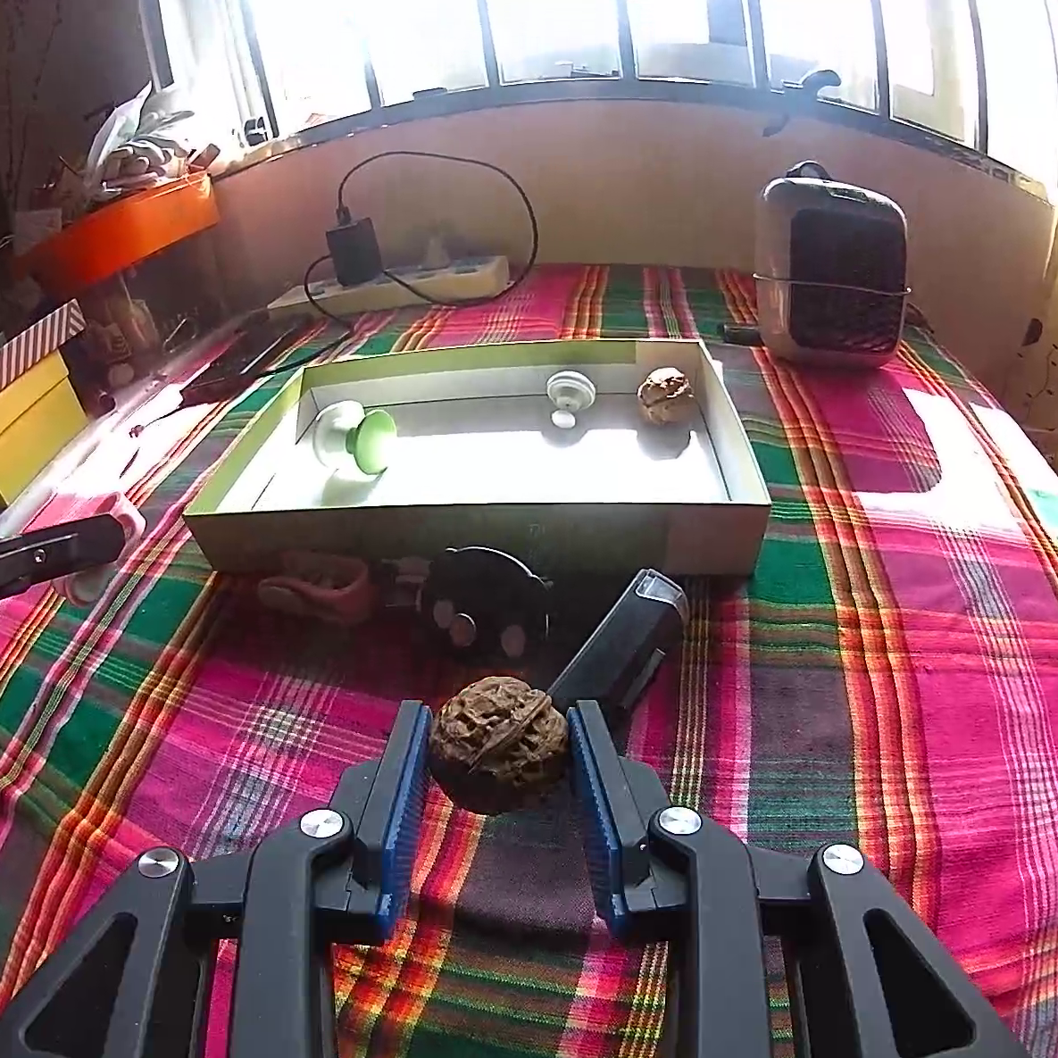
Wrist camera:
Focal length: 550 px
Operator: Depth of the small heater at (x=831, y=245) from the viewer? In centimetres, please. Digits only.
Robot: 24.9
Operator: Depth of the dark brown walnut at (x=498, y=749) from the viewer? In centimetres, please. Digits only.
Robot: 10.4
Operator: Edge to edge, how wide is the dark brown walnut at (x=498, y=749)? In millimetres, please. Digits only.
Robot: 29
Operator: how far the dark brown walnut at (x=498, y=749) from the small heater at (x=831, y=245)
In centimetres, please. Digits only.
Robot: 35.4
